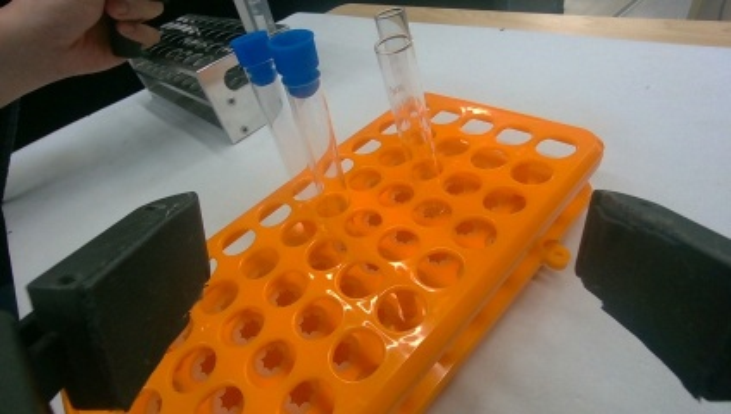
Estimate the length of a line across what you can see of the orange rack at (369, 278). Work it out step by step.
Real size ≈ 12.4 cm
Opposite edges: (278, 190), (456, 366)
Size in pixels = √((456 − 278)² + (366 − 190)²) = 250 px
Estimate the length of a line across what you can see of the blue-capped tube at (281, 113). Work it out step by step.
Real size ≈ 8.1 cm
Opposite edges: (247, 35), (316, 193)
Size in pixels = √((316 − 247)² + (193 − 35)²) = 172 px
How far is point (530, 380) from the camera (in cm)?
15.7
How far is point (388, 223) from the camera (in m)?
0.170
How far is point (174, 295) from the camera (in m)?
0.076
